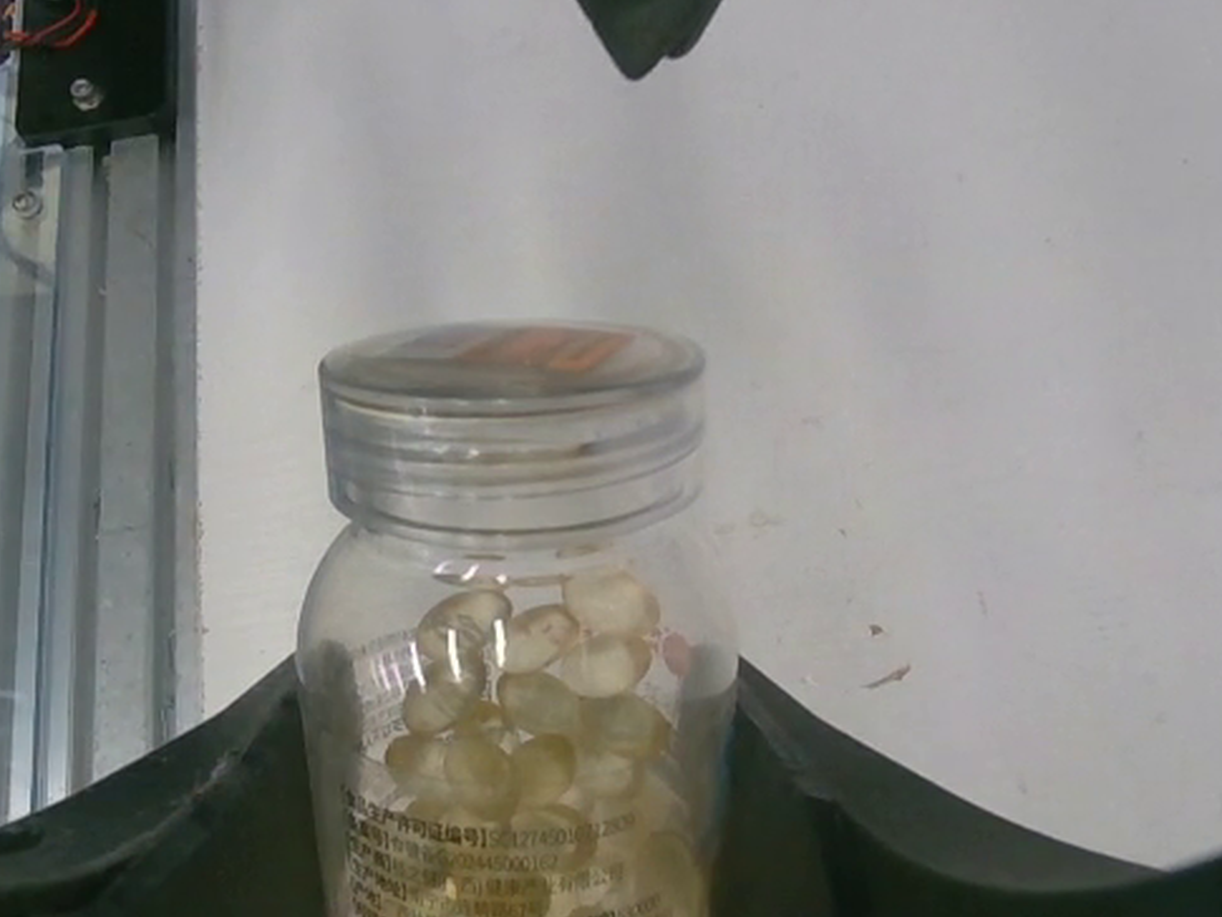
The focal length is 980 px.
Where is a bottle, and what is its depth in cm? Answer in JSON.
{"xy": [520, 646], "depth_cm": 9.2}
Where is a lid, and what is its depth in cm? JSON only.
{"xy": [510, 432], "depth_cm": 8.6}
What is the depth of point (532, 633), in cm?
9.1
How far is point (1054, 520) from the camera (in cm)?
33.1
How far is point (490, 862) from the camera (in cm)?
9.8
